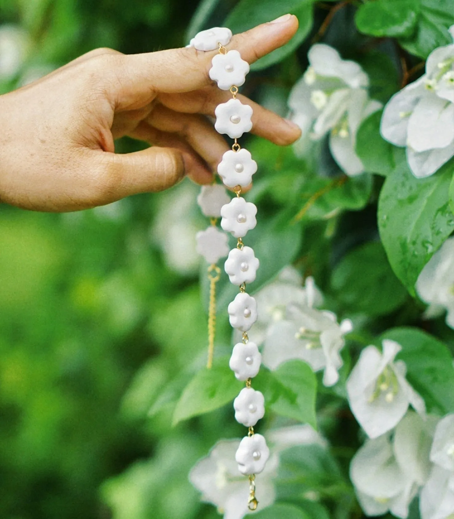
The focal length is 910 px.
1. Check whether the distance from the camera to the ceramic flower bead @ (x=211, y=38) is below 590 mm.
yes
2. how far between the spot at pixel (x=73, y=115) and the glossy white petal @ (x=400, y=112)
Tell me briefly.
About 145 mm.
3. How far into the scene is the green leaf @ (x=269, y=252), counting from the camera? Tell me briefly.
Somewhere near 465 mm.
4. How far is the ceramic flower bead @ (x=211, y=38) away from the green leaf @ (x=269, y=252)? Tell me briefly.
About 126 mm, straight-line.
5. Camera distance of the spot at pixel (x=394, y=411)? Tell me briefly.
About 419 mm from the camera.
